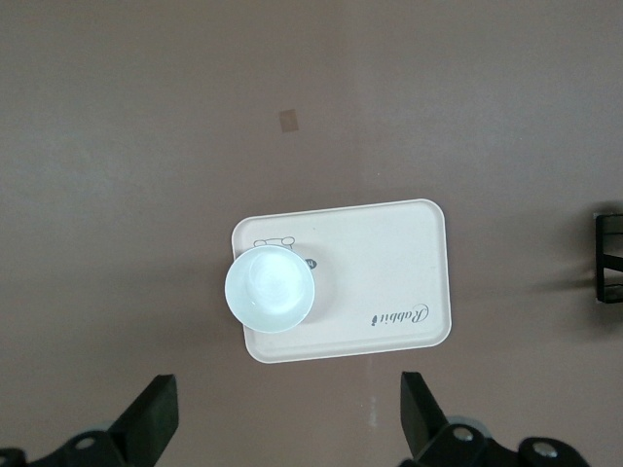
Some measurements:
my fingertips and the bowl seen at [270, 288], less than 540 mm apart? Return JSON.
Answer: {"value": true}
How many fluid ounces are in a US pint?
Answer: There are 16 US fluid ounces in a US pint.
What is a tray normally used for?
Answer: A tray is normally used for carrying or serving food, drinks and dishes.
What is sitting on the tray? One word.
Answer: Bowl
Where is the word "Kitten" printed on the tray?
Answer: The word printed on the tray is "Rabbit", not "Kitten".
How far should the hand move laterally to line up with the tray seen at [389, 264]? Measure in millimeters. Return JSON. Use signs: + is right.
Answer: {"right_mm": 119}
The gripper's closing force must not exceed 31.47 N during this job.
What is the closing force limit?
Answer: The closing force limit is 31.47 N.
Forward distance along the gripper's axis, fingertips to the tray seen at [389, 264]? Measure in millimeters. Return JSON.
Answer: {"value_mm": 387}
